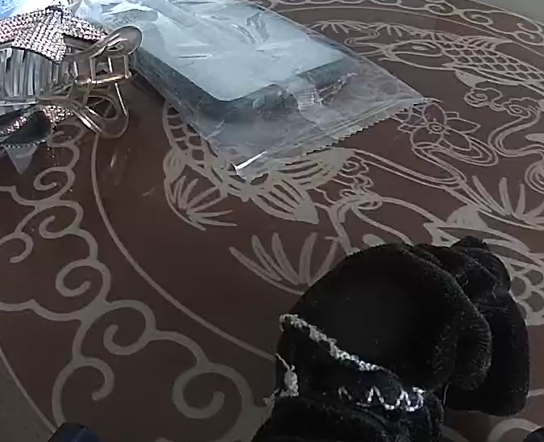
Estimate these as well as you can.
- depth margin the point at (359, 25) over the point at (330, 334): 17.3 centimetres
- depth reading for the point at (409, 318): 8.9 centimetres
- range to the point at (296, 207): 16.6 centimetres
